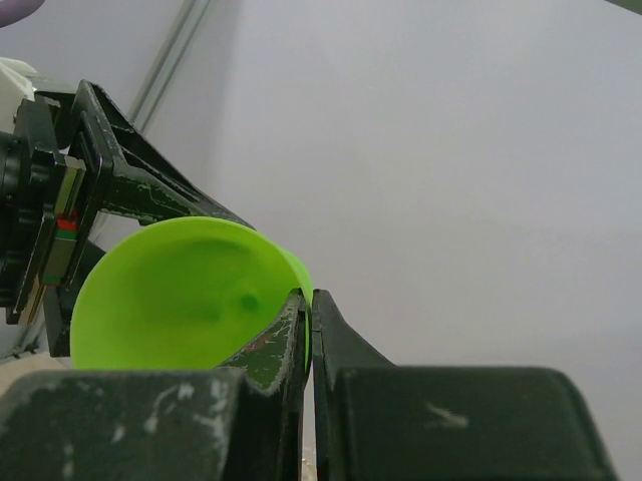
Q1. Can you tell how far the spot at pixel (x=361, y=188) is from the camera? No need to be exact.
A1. 62 centimeters

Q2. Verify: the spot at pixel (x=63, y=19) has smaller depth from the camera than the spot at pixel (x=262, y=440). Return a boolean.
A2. false

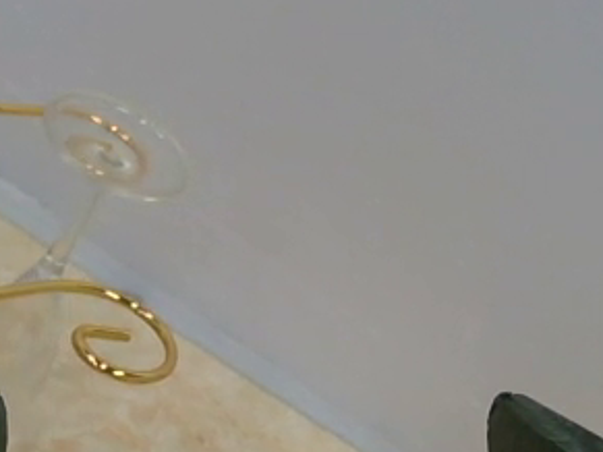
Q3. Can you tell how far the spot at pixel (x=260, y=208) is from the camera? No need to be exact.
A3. 63 centimeters

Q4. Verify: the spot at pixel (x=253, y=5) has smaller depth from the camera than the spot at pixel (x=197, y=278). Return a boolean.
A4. true

